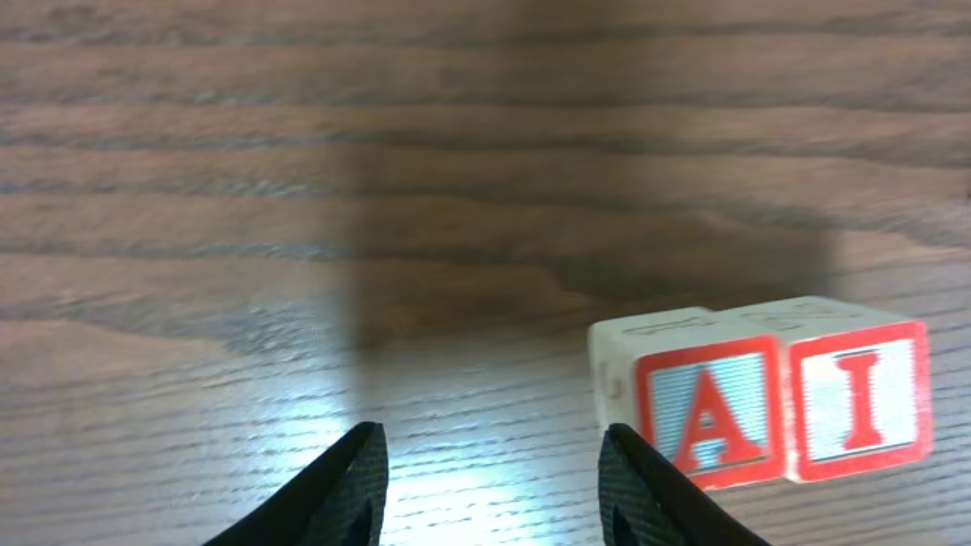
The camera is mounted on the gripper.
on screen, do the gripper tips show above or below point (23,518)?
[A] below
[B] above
[B] above
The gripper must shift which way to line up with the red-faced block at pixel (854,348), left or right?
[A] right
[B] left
[A] right
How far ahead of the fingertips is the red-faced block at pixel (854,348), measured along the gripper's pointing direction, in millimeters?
9 mm.
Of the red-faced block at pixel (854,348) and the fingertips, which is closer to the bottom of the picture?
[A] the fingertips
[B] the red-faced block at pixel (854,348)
[A] the fingertips
